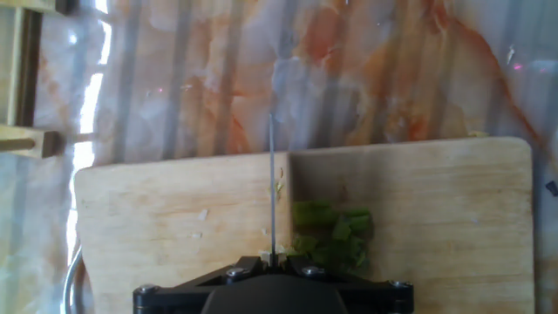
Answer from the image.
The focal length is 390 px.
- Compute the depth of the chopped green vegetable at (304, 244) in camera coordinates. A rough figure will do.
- 28 cm
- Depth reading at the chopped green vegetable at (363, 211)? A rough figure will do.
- 28 cm
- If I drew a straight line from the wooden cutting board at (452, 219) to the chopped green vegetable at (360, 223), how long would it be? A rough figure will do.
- 7 cm
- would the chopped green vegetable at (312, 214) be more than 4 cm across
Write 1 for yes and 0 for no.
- 0
